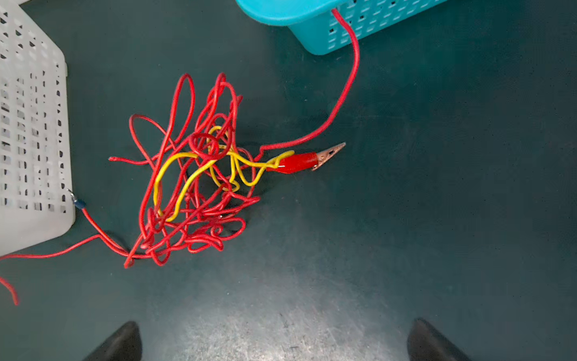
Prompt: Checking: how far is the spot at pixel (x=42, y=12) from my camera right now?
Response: Around 310 mm

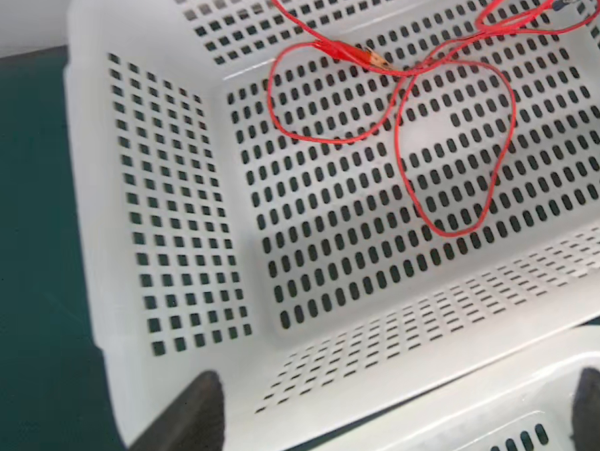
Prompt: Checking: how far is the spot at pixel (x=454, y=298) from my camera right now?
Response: Around 249 mm

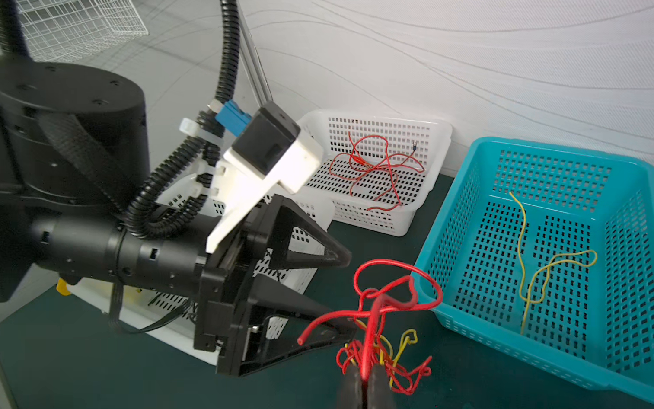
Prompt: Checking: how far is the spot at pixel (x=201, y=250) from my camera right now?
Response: Around 205 mm

